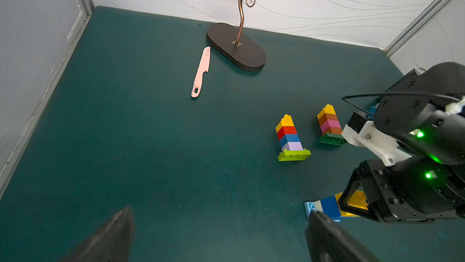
you're the gripper. is the yellow plastic lego brick at column 286, row 122 less than 6.2 inches from your fingertips? Yes or no?
no
